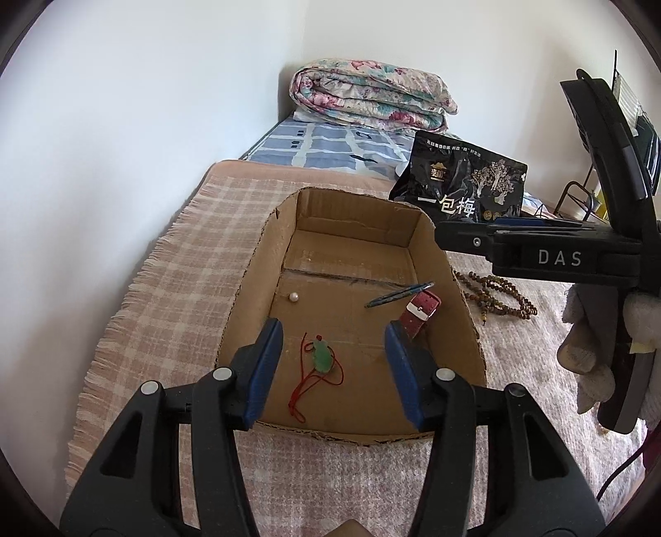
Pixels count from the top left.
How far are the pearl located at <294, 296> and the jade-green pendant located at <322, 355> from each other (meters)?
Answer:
~0.070 m
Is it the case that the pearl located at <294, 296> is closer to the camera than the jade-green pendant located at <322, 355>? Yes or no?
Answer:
no
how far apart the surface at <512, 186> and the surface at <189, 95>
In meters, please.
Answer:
~0.562 m
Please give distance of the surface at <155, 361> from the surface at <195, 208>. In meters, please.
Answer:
~0.253 m
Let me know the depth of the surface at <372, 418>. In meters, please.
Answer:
~0.167 m
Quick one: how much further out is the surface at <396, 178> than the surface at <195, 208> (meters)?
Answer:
~0.200 m
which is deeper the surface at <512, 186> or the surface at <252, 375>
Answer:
the surface at <512, 186>
